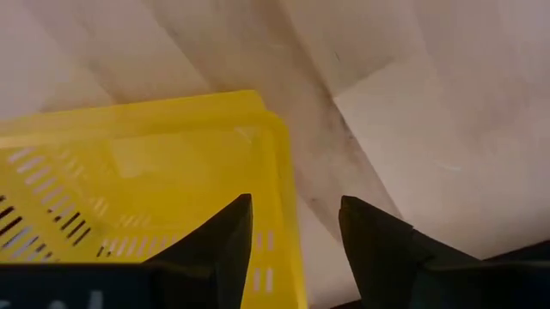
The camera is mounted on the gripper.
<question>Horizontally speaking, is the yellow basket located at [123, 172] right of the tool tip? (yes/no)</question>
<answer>No</answer>
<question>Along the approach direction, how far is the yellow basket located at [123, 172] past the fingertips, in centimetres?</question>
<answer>4.6 centimetres</answer>
